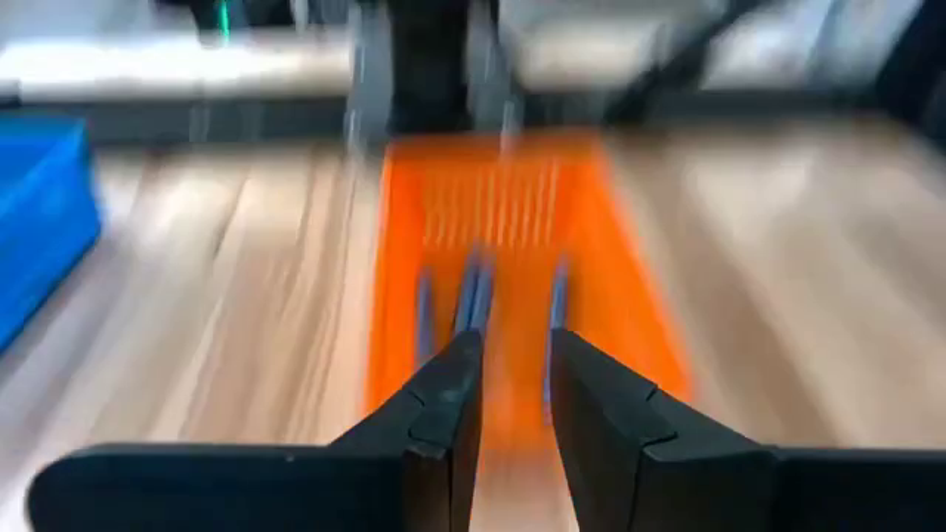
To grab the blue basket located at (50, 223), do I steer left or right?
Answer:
Left.
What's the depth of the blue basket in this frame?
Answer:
0.25 m.
